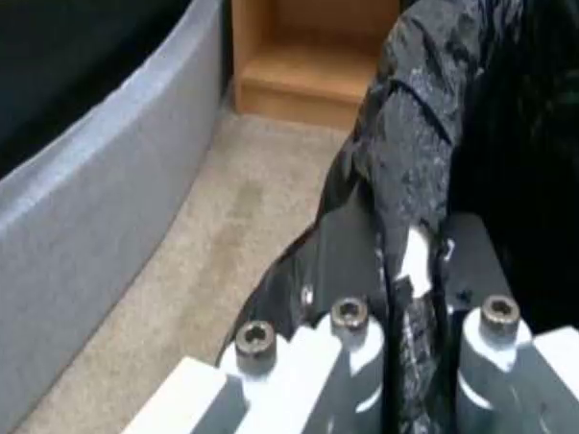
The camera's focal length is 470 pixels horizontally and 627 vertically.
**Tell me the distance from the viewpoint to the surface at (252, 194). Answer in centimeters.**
84.1 centimeters

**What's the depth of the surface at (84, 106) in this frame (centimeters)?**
61.6 centimeters

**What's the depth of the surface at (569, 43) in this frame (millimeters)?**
160 millimeters

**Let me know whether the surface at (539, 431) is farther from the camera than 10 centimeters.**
No

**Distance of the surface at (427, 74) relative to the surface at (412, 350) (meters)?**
0.063 meters

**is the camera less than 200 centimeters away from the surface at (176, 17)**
Yes

